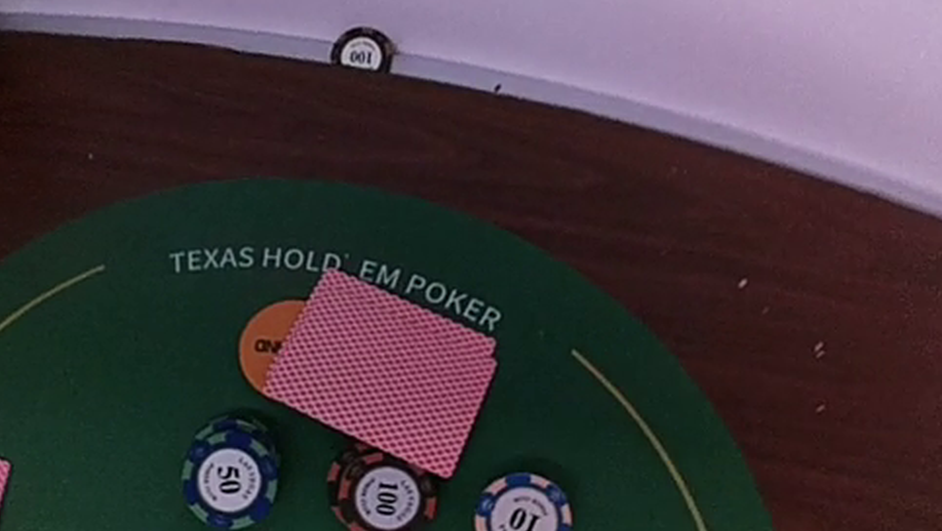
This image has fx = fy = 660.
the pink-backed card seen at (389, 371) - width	9.1 centimetres.
